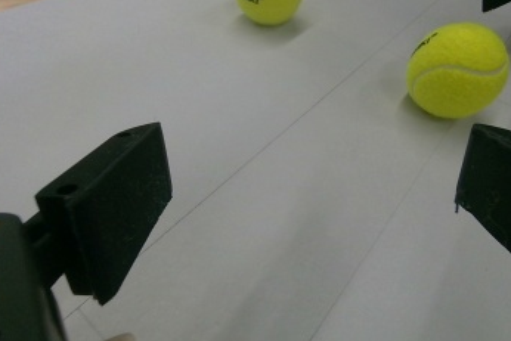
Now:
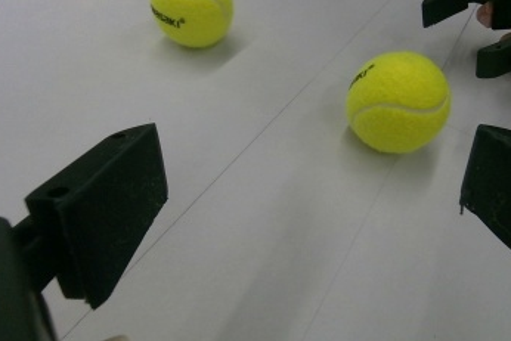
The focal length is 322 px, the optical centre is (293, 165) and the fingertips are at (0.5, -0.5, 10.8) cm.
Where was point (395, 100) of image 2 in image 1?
[456, 62]
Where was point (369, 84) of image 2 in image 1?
[432, 49]
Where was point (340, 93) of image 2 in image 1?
[397, 68]
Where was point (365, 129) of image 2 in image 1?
[425, 91]
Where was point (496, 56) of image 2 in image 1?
out of view
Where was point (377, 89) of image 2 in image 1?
[439, 52]
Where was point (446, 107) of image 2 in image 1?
[505, 72]
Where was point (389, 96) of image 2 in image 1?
[451, 58]
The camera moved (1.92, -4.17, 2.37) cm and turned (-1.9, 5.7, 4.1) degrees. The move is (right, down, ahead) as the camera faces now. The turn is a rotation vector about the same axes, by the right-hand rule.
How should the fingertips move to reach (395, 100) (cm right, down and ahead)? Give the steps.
Same point in image 1: (456, 62)
Lens distortion: small
Corrected for the turn = (456, 62) rotated by (1.9, -5.7, -4.1) degrees = (411, 45)
Disparity in y = 45 − 100 = -55 px
Pixels from centre = 45 − 165 = -120 px
Depth = (focal length × move down − pixels from centre × move ahead) / disparity = (322 × (-4.17) − (-120) × 2.37) / (-55) = (-1342.74 − (-284.4)) / (-55) = -1058.34 / (-55) = 19.2 cm
Right of the camera = (x − centre x) × depth / focal length = (395 − 293) × 19.2 / 322 = 6.1 cm
Down from the camera = (y − centre y) × depth / focal length = (100 − 165) × 19.2 / 322 = -3.9 cm
Offset = (right, down, depth) − fingertips = (6.1, -3.9, 19.2) − (0.5, -0.5, 10.8) = (5.6, -3.4, 8.4) cm
Is that point where the fingertips would close? no
